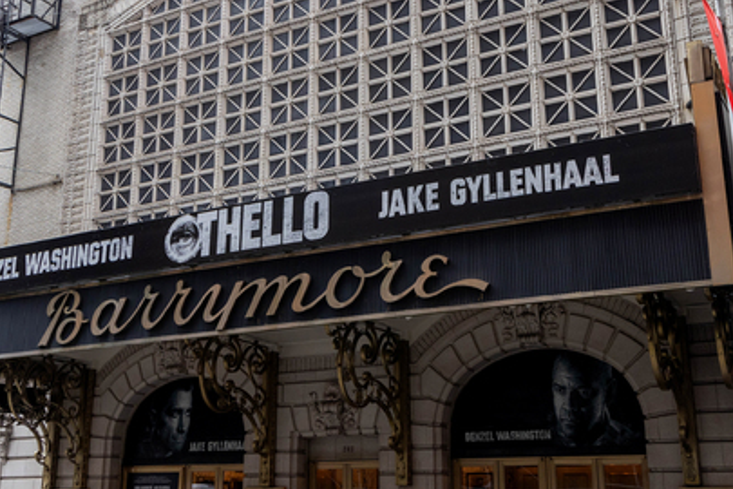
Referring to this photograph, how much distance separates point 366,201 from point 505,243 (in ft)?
8.49

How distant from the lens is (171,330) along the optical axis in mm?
15923

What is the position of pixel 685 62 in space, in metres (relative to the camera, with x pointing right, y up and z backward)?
(6.03, 3.45, -16.25)

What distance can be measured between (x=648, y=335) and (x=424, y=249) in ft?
12.3

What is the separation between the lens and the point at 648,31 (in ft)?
55.5

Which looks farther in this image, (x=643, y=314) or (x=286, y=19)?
(x=286, y=19)

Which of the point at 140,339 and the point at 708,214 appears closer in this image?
the point at 708,214

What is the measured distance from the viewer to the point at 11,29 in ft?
84.8

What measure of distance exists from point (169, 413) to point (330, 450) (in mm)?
4769

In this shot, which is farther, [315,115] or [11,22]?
[11,22]

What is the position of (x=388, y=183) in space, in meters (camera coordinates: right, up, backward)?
(0.36, 0.99, -14.22)

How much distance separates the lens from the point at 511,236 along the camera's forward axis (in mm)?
12968

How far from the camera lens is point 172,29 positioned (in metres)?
23.6

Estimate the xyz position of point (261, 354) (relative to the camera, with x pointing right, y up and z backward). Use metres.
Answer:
(-2.22, -2.32, -18.55)

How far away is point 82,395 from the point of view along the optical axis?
21.3 meters

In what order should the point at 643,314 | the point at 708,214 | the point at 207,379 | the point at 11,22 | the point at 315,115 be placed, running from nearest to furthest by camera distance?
the point at 708,214
the point at 643,314
the point at 207,379
the point at 315,115
the point at 11,22

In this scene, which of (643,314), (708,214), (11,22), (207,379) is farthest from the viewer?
(11,22)

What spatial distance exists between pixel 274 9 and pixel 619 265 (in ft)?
42.5

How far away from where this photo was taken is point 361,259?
1424 cm

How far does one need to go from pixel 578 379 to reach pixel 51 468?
42.7 ft

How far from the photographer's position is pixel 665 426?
48.5 ft

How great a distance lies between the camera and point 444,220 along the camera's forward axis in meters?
13.5

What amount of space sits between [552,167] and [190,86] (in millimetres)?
12596
